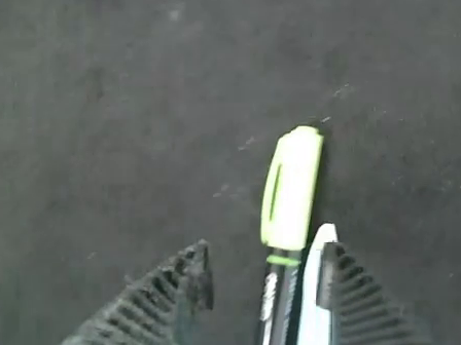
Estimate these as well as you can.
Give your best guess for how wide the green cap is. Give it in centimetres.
~2 cm.
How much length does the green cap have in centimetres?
~4 cm.
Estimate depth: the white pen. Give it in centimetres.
~17 cm.
